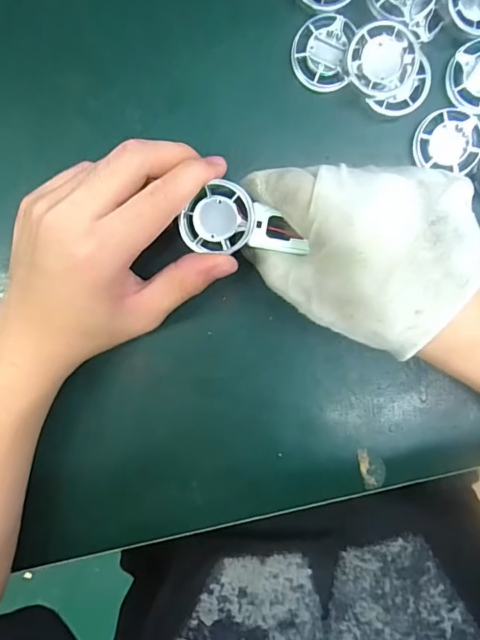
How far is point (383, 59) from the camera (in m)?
0.242
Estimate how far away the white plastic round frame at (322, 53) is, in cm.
25.2
